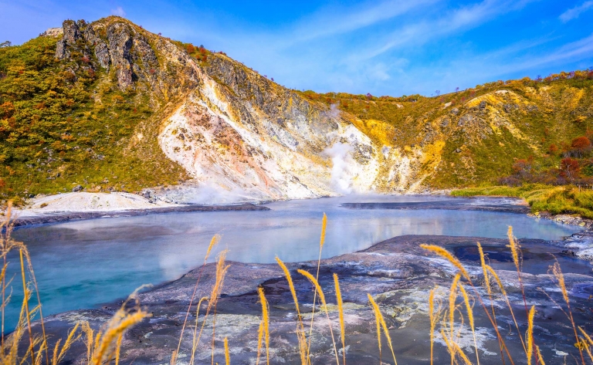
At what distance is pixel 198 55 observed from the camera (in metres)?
67.4

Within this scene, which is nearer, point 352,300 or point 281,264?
point 281,264

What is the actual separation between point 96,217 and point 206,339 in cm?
2608

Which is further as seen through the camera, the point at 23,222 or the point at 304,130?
the point at 304,130

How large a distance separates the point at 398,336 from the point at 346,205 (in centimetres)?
3280

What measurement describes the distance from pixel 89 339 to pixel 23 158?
43.1 meters

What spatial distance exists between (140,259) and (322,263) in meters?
7.23

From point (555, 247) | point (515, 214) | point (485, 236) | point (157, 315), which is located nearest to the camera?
point (157, 315)

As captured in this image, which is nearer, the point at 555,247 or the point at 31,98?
the point at 555,247

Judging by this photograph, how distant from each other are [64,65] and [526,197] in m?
62.1

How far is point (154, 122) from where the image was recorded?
158 ft

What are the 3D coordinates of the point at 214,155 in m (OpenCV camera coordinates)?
(-10.55, -3.47, 45.56)

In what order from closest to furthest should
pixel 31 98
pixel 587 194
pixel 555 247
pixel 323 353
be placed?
pixel 323 353
pixel 555 247
pixel 587 194
pixel 31 98

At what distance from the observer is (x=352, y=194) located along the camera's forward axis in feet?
203

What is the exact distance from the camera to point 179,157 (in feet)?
144

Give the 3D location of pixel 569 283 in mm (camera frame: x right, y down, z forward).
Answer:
(6962, 2580, 9055)

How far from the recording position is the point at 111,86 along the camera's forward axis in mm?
50719

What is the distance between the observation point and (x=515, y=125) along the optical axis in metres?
67.6

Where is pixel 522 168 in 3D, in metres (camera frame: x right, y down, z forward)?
(35.53, -2.19, 55.84)

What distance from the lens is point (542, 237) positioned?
57.1 feet

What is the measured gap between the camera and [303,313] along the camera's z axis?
7.32 metres

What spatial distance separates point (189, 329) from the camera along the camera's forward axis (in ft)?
21.4

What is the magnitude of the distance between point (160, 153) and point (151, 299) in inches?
1506
